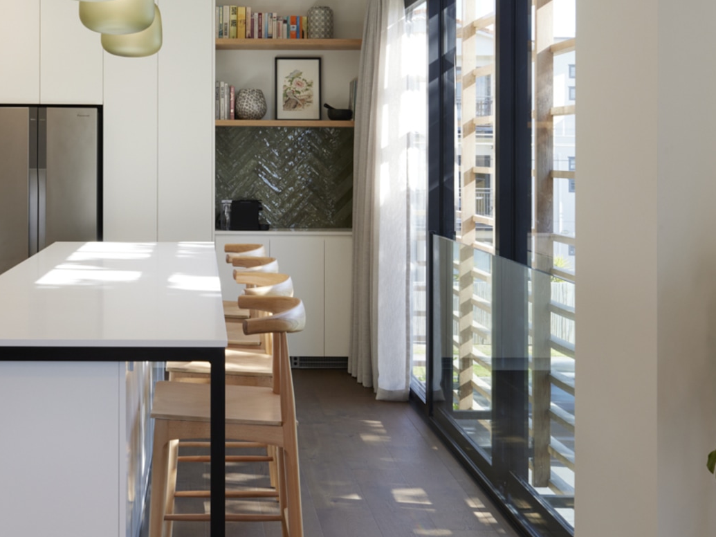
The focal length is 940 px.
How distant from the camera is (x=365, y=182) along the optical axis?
563 cm

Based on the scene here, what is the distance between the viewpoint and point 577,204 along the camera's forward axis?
9.85 feet

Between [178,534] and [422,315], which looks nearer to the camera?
[178,534]

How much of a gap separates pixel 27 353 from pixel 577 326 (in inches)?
65.4

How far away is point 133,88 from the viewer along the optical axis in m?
5.77

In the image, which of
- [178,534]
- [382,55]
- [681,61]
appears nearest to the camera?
[681,61]

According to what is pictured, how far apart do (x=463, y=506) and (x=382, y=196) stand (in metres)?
2.04

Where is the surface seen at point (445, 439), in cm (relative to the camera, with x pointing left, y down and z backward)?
(-40, 82, -477)

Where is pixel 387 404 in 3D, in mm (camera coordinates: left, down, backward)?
(-142, 759, -5502)

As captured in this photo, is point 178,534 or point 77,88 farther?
point 77,88

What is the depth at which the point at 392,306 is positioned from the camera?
5.53 meters

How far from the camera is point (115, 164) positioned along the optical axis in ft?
19.1

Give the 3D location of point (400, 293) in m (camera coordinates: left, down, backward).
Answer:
(-0.23, 0.13, -5.54)

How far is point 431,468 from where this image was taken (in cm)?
436

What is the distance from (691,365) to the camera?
8.26ft

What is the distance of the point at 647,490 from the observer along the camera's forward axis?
2.59 meters

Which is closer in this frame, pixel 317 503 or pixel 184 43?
pixel 317 503

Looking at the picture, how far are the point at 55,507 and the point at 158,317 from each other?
1.88 ft

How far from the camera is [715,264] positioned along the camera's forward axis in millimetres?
2507

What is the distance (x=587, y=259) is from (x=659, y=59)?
27.4 inches

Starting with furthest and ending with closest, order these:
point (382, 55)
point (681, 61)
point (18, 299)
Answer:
point (382, 55) > point (18, 299) > point (681, 61)

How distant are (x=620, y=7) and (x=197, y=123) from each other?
12.1 ft

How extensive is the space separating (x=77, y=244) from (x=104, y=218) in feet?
3.78
